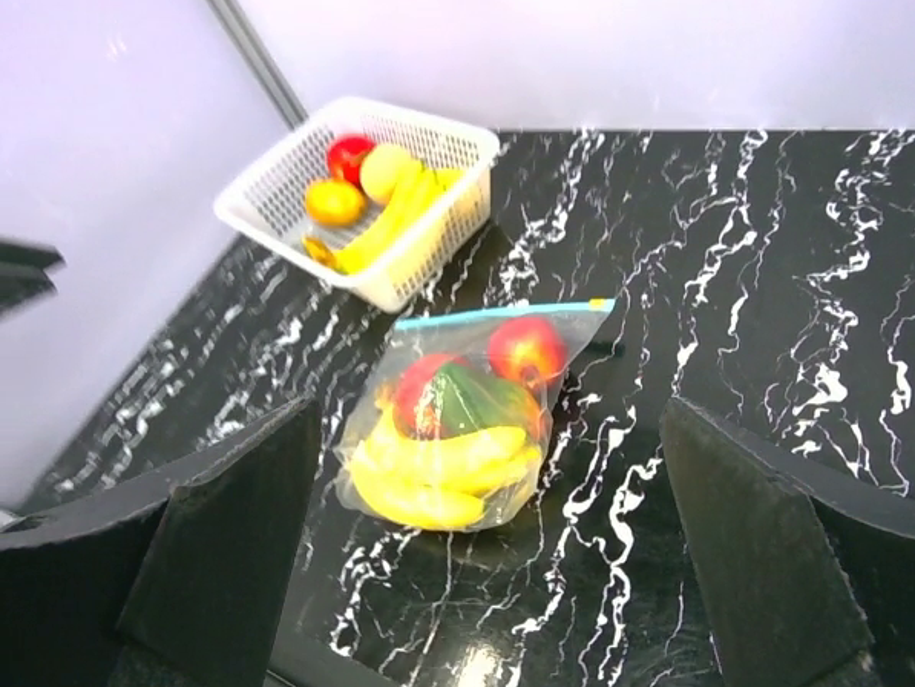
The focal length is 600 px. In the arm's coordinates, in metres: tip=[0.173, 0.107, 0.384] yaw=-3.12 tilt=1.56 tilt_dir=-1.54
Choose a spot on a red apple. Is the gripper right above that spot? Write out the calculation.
Red apple: at (526, 348)
Going straight down, the gripper lands at: (658, 681)
Error right in the picture ≈ -0.066 m
Error up in the picture ≈ 0.258 m
Picture right, in the arm's axes = (cos(yaw), sin(yaw)) = (cos(-3.12), sin(-3.12)) = (-1.000, -0.022)
Picture up, in the arm's axes = (-sin(yaw), cos(yaw)) = (0.022, -1.000)
Move = error right × picture right + error up × picture up = -0.066 × (-1.000, -0.022) + 0.258 × (0.022, -1.000) = (0.072, -0.257) m
Goal = tip + move = (0.173, 0.107) + (0.072, -0.257) = (0.245, -0.150) m
Length of the move = √(0.072² + (-0.257)²) = 0.267 m
Lined up (within 0.02 m)? 0.267 ≥ 0.02, so no
